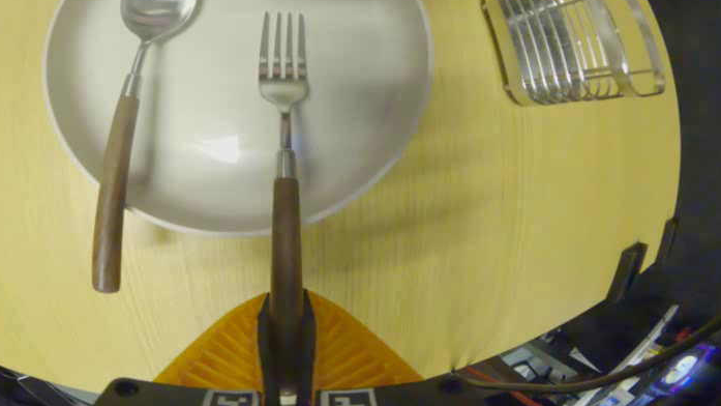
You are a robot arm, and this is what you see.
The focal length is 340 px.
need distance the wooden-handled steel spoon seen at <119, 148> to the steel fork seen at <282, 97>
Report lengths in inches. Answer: I'd say 3.4 in.
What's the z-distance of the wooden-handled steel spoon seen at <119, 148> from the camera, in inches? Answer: Depth: 4.9 in.
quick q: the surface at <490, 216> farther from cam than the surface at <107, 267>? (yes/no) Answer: Yes.
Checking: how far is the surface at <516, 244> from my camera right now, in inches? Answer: 9.6 in.
